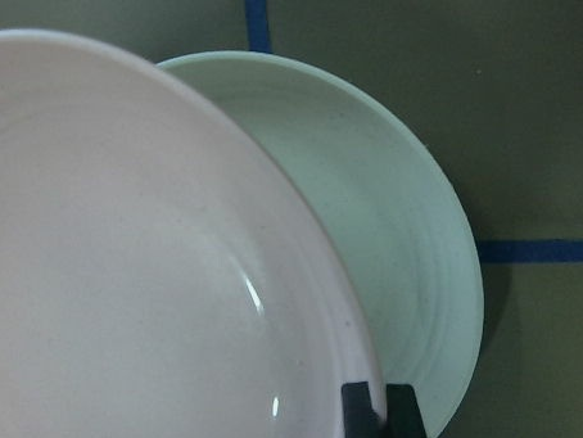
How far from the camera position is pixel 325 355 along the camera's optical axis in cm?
16.4

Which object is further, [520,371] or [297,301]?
[520,371]

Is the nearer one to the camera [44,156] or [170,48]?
[44,156]

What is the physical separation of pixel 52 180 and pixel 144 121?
4.2 cm

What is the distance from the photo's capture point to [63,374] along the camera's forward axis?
205mm

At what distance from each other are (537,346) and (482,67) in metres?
0.119

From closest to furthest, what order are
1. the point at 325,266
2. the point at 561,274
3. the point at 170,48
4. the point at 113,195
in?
the point at 325,266 < the point at 113,195 < the point at 561,274 < the point at 170,48

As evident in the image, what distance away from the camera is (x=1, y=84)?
18.0 cm

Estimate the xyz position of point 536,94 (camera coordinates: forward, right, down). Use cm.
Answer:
(22.4, 9.4, -4.8)

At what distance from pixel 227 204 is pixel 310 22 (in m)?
0.110

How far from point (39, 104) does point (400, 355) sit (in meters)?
0.170

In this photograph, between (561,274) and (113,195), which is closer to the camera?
(113,195)

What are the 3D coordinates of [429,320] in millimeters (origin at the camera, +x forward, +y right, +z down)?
(246, 58, 42)

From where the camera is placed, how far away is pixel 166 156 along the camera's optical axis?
17.4 centimetres

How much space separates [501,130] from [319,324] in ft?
0.394

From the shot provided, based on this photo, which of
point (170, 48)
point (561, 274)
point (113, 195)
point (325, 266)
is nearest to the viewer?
point (325, 266)

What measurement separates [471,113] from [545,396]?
0.126 m

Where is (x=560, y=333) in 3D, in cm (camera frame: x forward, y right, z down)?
(24.3, 11.2, 4.8)

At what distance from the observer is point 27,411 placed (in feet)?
0.709

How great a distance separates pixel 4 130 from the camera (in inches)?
7.55

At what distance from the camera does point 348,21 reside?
239 mm

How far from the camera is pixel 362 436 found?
0.426ft

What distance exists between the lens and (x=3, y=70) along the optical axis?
0.577 ft
